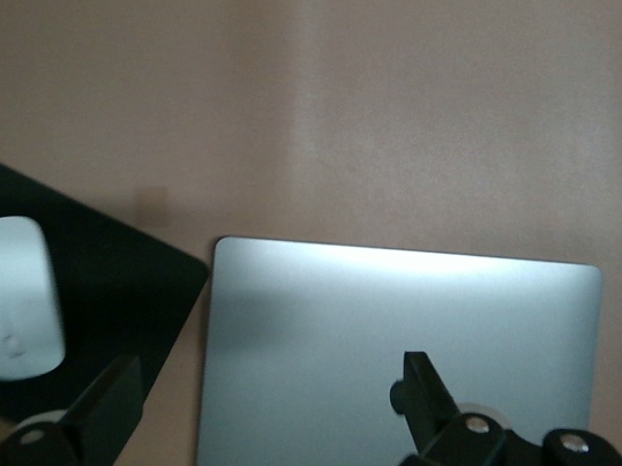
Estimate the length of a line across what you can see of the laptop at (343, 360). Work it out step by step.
Actual span ≈ 30.2 cm
Endpoints: (206, 350), (591, 380)
Span in the image = √((591 - 206)² + (380 - 350)²) = 386 px
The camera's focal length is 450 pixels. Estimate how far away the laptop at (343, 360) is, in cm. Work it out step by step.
Distance = focal length × actual span / span in the image = 450 × 30.2 / 386 = 35.2 cm
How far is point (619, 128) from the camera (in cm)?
35.9
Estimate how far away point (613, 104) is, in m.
0.358
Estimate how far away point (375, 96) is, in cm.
33.8
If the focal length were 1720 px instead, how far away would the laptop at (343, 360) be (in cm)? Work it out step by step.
Distance = focal length × actual span / span in the image = 1720 × 30.2 / 386 = 134.6 cm
